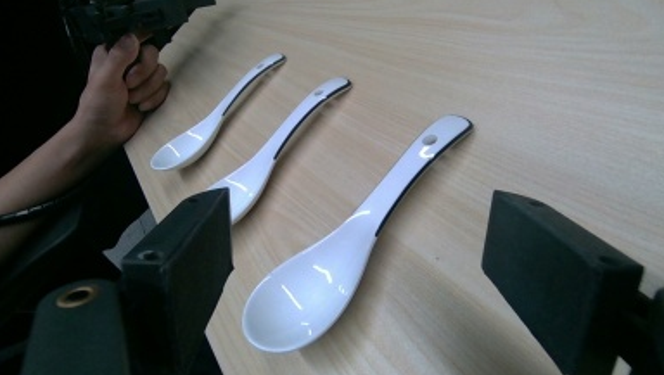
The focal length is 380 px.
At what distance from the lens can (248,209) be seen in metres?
0.218

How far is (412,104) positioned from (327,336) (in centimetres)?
12.3

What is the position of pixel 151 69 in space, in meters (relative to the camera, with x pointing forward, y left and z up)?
(0.384, 0.189, 0.123)

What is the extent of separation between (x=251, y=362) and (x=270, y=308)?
36 millimetres

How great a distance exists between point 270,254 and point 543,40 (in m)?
0.170

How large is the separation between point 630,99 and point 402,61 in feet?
0.374

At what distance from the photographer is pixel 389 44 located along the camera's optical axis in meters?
0.235

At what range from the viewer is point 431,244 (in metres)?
0.156

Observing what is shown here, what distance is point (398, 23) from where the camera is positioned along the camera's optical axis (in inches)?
9.45

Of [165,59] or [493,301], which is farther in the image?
[165,59]

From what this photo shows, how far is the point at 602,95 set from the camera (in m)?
0.146

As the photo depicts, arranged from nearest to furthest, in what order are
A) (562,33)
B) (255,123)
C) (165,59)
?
1. (562,33)
2. (255,123)
3. (165,59)

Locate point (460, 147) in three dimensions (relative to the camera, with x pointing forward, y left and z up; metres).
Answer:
(0.170, -0.058, 0.018)

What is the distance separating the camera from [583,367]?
0.069m

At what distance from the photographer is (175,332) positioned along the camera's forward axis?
6.6cm

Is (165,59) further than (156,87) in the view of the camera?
Yes

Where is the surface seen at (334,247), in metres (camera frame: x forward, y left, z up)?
(0.168, -0.001, -0.027)

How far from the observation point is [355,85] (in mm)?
234

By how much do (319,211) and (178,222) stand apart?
0.409 feet

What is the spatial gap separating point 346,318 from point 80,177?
375 millimetres

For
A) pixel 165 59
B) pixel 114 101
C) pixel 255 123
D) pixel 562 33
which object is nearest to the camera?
pixel 562 33

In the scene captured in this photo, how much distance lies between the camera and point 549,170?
0.472ft

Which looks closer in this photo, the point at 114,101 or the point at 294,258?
the point at 294,258
